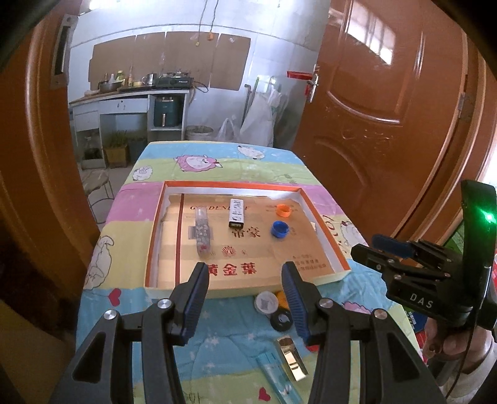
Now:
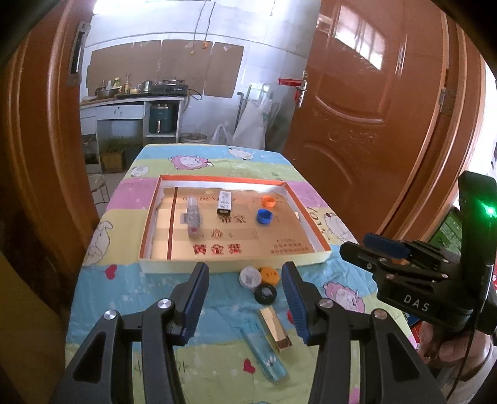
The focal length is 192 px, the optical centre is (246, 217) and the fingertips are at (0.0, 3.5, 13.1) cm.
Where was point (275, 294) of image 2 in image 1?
[293, 321]
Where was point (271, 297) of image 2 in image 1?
[288, 324]
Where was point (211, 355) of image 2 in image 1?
[226, 385]
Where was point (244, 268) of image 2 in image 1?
[260, 292]
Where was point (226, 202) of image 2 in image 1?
[239, 212]
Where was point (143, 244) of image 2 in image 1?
[149, 263]
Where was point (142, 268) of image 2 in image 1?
[148, 293]
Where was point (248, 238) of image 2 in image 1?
[263, 256]
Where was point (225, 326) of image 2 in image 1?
[240, 356]
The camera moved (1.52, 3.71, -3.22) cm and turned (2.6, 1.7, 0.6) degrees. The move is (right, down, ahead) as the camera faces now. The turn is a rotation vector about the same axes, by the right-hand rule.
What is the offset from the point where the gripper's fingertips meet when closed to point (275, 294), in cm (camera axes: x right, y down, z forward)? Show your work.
In image 1: (293, 321)
Lens distortion: too large to triangulate
Estimated depth ≈ 24.1 cm
Right of the camera ≈ 3.9 cm
Down from the camera ≈ 10.4 cm
From the fingertips = (right, down, depth) - fingertips = (3.9, 10.4, 24.1) - (0.0, 3.5, 13.1) = (3.9, 6.9, 11.0) cm
Is that point where the fingertips would close? no
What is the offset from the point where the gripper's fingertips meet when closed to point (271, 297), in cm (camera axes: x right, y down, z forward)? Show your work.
In image 1: (288, 324)
Lens distortion: too large to triangulate
Estimated depth ≈ 23.6 cm
Right of the camera ≈ 3.3 cm
Down from the camera ≈ 10.7 cm
From the fingertips = (right, down, depth) - fingertips = (3.3, 10.7, 23.6) - (0.0, 3.5, 13.1) = (3.3, 7.2, 10.5) cm
Is that point where the fingertips would close? no
